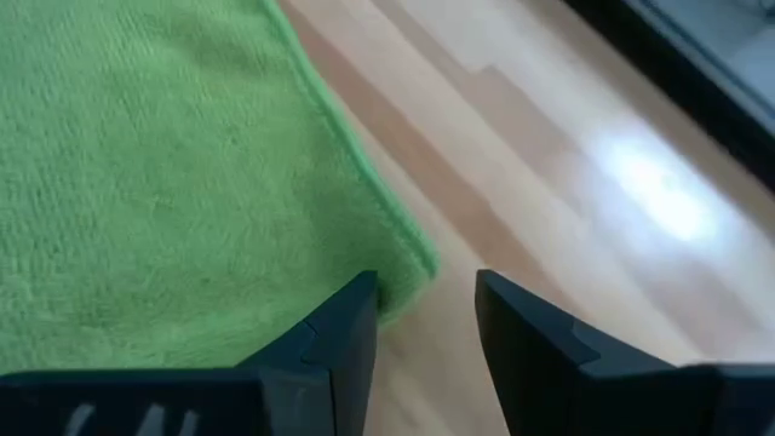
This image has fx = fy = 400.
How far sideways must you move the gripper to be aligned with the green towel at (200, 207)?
0.065 metres left
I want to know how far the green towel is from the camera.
0.113 metres
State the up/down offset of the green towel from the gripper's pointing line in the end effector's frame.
0.019 metres up
